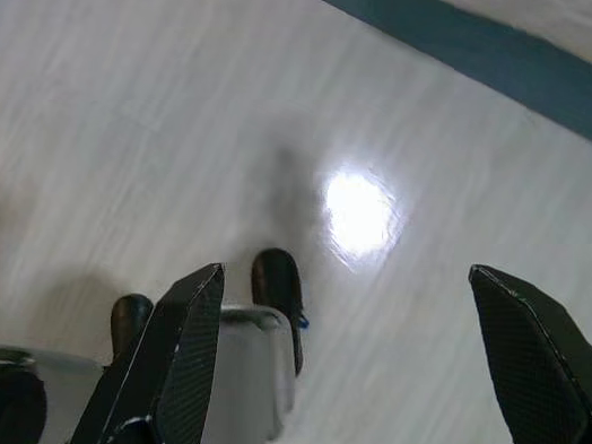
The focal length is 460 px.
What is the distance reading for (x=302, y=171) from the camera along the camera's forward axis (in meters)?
0.644

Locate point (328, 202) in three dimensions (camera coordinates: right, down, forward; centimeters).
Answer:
(4.6, -2.7, 64.6)

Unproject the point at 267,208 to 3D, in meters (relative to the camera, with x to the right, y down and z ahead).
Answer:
(-0.041, -0.020, 0.649)

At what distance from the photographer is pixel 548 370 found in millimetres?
75

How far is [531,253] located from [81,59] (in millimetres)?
696

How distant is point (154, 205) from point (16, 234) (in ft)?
0.679

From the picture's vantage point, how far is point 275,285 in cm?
63.7

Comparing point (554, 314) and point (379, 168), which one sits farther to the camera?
point (379, 168)

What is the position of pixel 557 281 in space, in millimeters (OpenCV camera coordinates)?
(374, 86, 642)

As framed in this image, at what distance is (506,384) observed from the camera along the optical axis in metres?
0.091

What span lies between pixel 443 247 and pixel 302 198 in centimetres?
21.3

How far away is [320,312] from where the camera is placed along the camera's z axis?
0.657 m

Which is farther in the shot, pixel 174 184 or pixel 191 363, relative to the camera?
pixel 174 184

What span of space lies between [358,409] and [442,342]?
15.5cm

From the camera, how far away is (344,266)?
0.652 m

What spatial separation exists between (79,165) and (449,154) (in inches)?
20.65

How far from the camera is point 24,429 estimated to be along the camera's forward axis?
0.309 metres

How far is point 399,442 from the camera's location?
0.664 meters

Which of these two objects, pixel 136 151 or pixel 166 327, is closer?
pixel 166 327

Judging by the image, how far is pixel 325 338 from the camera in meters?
0.659

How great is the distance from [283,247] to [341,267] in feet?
0.289
